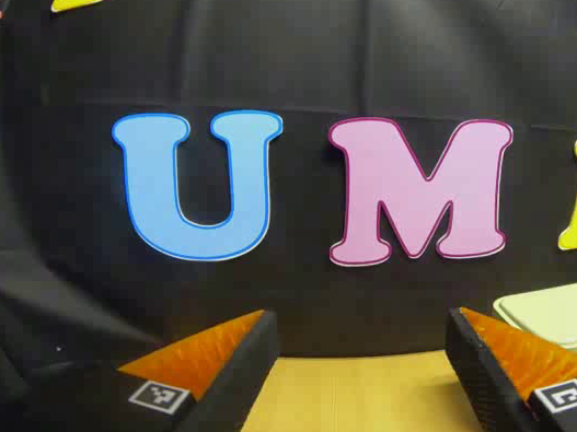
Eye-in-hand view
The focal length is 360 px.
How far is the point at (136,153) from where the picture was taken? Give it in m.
0.62 m
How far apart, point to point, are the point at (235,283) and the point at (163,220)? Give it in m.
0.19 m
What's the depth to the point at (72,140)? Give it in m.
0.64 m
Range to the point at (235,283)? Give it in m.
0.67 m
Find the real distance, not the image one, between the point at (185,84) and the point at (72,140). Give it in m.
0.30 m
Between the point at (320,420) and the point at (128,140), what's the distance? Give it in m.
0.69 m
